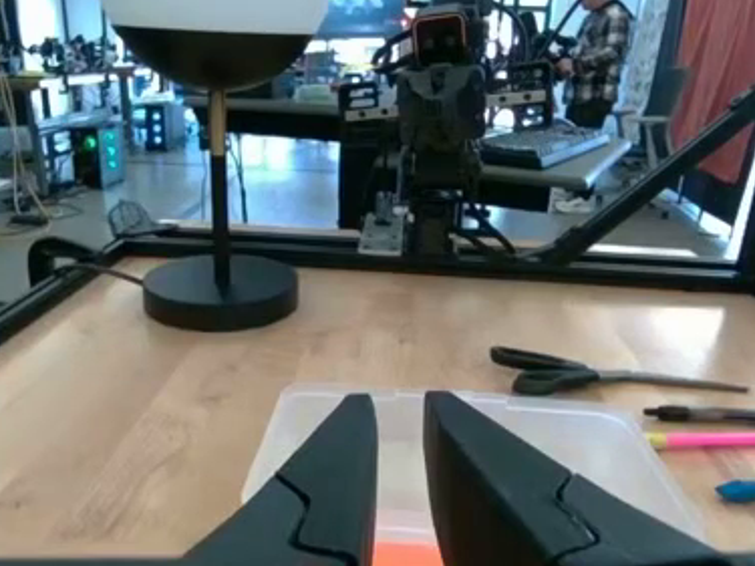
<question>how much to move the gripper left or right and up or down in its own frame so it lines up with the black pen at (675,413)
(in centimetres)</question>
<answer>right: 23.9 cm; down: 18.5 cm</answer>
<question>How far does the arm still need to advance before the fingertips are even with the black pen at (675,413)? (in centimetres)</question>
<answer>32.2 cm</answer>
